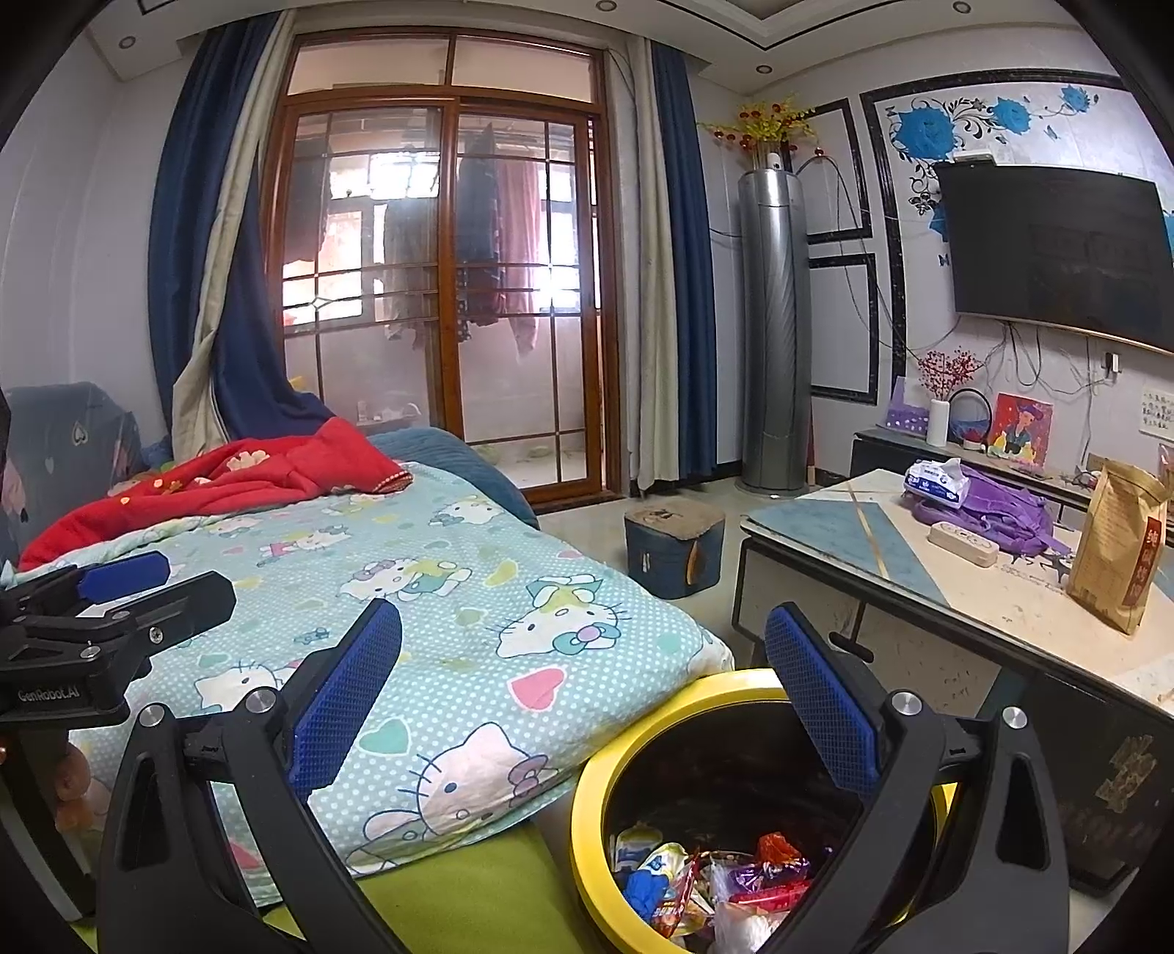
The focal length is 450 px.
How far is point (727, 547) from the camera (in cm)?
169.9
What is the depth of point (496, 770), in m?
0.207
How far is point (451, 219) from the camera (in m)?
1.725
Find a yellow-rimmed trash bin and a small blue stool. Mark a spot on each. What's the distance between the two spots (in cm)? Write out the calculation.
Yellow-rimmed trash bin: pixel (723, 766), depth ≈ 33.3 cm
Small blue stool: pixel (674, 538), depth ≈ 131.5 cm
Difference in the image plane ≈ 17.0 cm
Depth difference = 131.5 − 33.3 = 98.2 cm
Distance = √(difference in the image plane² + depth difference²) = √(17.0² + 98.2²) = 99.7 cm
